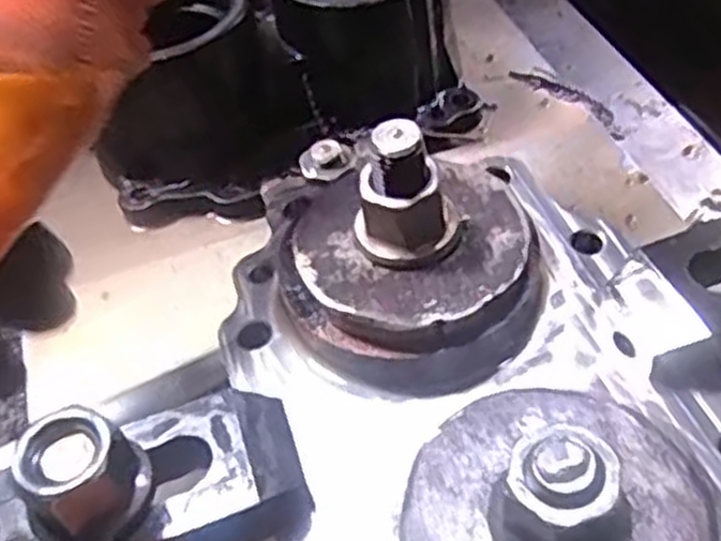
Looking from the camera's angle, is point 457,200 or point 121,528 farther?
point 457,200

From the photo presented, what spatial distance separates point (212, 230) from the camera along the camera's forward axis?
0.417m

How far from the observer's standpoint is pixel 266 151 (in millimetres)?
431

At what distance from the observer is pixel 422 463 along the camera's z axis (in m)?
0.209

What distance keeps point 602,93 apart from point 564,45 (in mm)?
62

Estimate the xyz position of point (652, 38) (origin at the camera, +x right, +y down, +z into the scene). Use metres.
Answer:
(0.264, -0.210, 0.756)

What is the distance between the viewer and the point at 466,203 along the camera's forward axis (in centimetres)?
26.4

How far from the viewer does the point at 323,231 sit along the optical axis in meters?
0.264

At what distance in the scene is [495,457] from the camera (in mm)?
208

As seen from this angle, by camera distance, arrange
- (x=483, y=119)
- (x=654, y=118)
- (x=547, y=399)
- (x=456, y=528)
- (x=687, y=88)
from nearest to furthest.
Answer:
(x=456, y=528)
(x=547, y=399)
(x=483, y=119)
(x=654, y=118)
(x=687, y=88)

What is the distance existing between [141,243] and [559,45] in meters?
0.316

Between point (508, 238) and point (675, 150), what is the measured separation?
0.911ft

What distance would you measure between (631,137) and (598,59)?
8.3 cm

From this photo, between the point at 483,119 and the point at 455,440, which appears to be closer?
the point at 455,440

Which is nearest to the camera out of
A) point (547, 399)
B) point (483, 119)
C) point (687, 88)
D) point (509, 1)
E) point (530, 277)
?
point (547, 399)

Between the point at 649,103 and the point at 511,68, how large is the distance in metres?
0.099

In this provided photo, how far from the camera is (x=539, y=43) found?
574mm

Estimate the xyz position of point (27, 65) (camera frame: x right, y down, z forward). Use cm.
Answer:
(-8.2, -5.0, 21.7)

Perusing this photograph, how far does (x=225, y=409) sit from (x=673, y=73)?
2.075 ft

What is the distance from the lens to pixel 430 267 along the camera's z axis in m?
0.248

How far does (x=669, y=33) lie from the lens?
2.461 feet

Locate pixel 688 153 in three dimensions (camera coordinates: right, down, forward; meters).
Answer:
(0.190, -0.068, 0.482)

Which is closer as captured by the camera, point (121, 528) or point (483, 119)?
point (121, 528)
